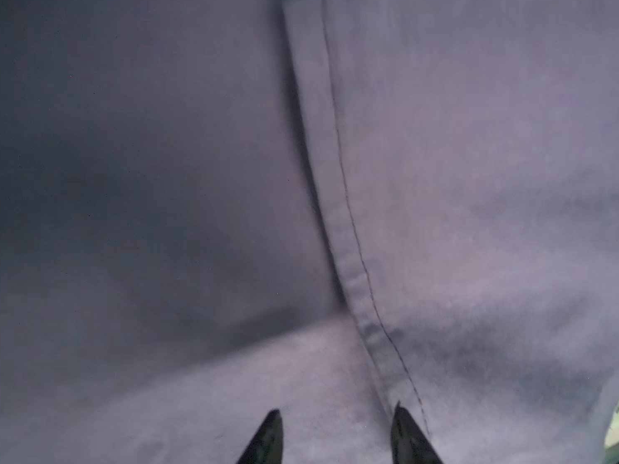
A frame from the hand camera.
[request] Estimate depth: the trousers at [508, 160]. A rough figure will do.
[reply] Roughly 0.12 m.
[request] How much reach is still needed along the approach axis to get level with the stitched hem at [336, 160]? A rough figure will do.
[reply] Roughly 0.05 m.
[request] Calculate the end-effector-frame translation, excluding approach, that aligns the gripper with the trousers at [508, 160]. A rough figure will do.
[reply] Right by 0.07 m, up by 0.07 m.
[request] In its own camera frame, must the tool tip rise or drop to point straight at the stitched hem at [336, 160]?
[reply] Up.
